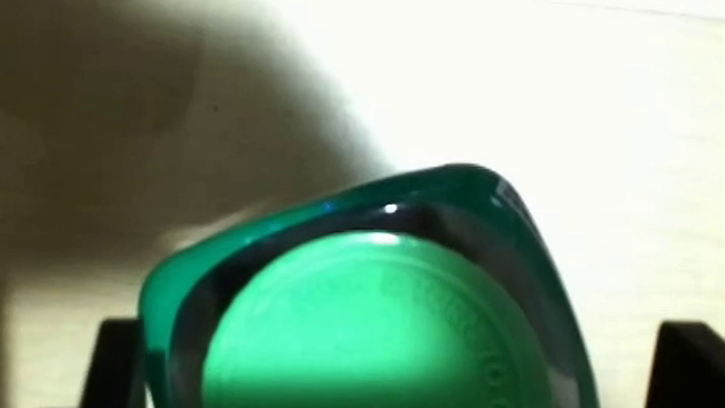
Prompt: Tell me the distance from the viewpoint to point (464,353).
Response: 16 centimeters.

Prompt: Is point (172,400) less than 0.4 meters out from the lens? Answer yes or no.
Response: Yes.

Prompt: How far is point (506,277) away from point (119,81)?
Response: 22 centimeters.

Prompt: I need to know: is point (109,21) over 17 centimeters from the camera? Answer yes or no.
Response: Yes.

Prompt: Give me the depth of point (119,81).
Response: 36 centimeters.

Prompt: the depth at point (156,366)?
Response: 17 centimeters.

